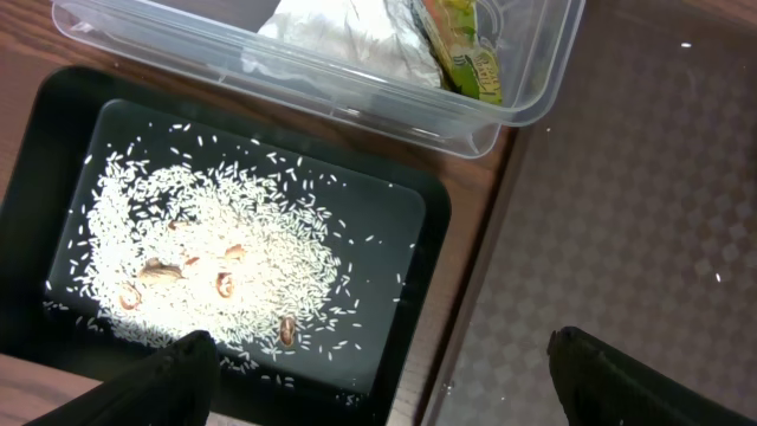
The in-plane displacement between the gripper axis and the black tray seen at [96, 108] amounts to 0.21 metres to the left and 0.02 metres up.
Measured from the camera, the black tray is 0.27 metres away.
